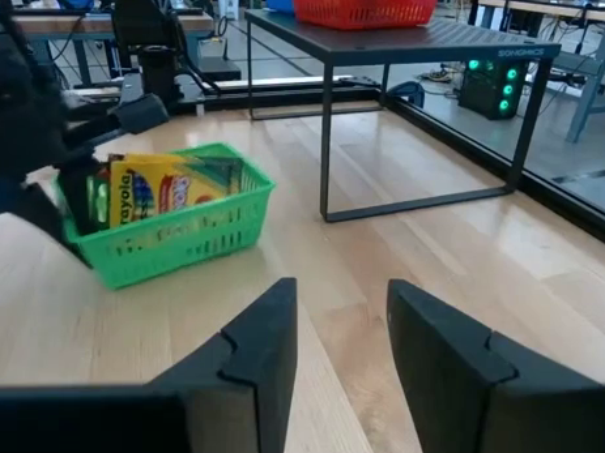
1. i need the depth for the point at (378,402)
around 24.0 centimeters
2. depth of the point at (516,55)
around 37.4 centimeters
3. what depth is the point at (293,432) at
around 22.4 centimeters
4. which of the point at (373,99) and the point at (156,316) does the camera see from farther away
the point at (373,99)
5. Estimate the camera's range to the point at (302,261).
around 35.2 centimeters
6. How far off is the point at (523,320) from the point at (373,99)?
around 54.9 centimeters
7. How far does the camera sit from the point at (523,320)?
around 29.7 centimeters
